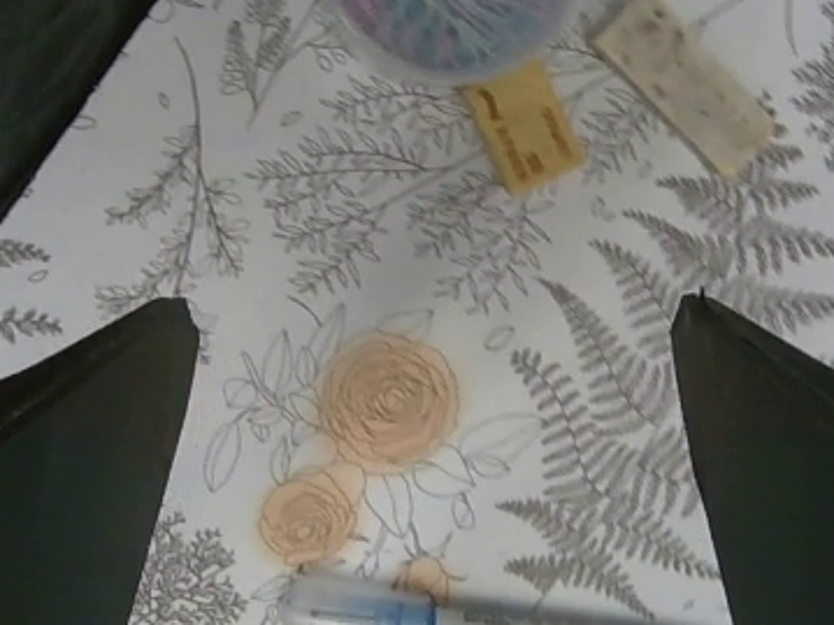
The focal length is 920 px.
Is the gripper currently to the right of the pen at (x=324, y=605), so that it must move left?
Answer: yep
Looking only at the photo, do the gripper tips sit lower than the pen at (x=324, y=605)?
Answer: nope
